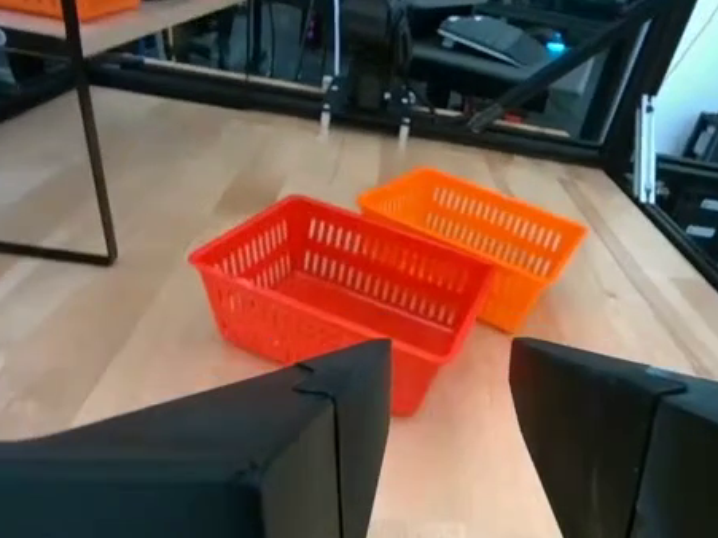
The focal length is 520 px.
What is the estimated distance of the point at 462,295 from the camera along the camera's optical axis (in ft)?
1.16

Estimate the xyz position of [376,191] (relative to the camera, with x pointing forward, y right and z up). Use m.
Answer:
(0.406, 0.014, 0.060)

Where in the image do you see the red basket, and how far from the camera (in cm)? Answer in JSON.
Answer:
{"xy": [328, 287], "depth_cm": 38.8}

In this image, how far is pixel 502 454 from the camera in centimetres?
27.5

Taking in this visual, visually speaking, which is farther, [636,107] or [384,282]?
[636,107]

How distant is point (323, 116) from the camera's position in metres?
0.70

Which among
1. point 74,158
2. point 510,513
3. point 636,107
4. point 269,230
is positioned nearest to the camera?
point 510,513

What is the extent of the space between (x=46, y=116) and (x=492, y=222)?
0.50 metres

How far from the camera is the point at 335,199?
0.52 m

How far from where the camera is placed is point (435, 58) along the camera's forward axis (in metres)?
0.94

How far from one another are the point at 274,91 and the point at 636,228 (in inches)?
20.05

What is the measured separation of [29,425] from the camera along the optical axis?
0.26m

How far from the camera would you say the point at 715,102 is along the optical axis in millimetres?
2517

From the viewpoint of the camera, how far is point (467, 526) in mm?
237

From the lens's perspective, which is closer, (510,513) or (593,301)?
(510,513)

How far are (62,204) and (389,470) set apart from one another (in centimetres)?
34.9

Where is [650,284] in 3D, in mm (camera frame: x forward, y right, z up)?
(457, 272, -14)

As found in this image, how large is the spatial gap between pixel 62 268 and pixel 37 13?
0.519 feet
